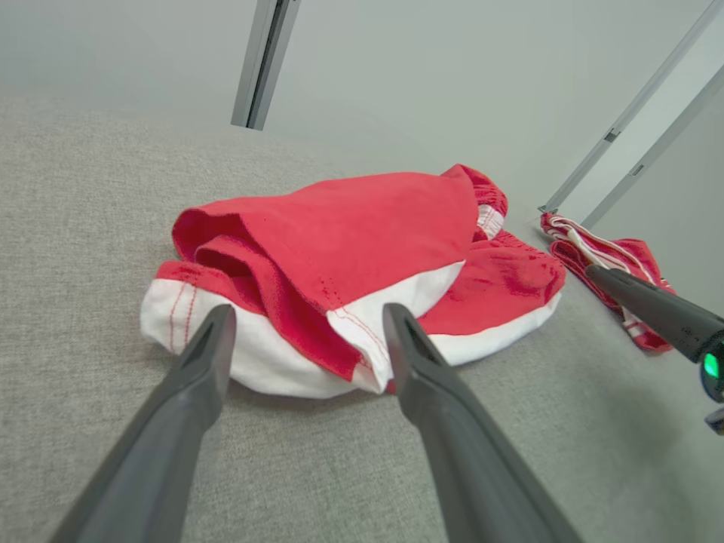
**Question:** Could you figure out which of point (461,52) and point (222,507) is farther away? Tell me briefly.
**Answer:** That's point (461,52).

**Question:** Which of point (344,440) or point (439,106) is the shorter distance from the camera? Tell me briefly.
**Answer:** Point (344,440) is the nearer one.

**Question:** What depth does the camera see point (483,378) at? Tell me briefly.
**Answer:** I'd estimate 22.8cm.

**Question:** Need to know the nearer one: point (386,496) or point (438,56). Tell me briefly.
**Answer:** Point (386,496), it seems.

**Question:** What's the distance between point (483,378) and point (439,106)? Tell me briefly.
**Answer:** I'd say 74.5cm.

